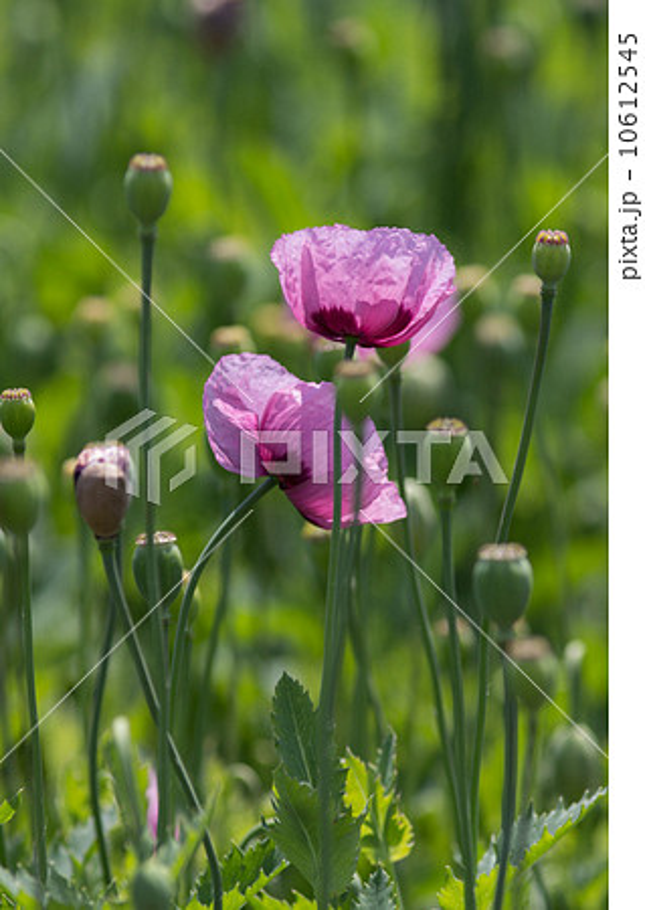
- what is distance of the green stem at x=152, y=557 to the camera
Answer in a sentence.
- The distance from the camera to the green stem at x=152, y=557 comes out to 97.4 cm.
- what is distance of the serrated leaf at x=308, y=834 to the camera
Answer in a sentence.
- The distance from the camera to the serrated leaf at x=308, y=834 comes out to 96.7 cm.
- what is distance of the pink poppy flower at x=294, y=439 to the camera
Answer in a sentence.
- The distance from the camera to the pink poppy flower at x=294, y=439 comes out to 99.8 cm.
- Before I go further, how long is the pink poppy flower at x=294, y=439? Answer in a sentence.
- Along its longest axis, the pink poppy flower at x=294, y=439 measures 10.7 cm.
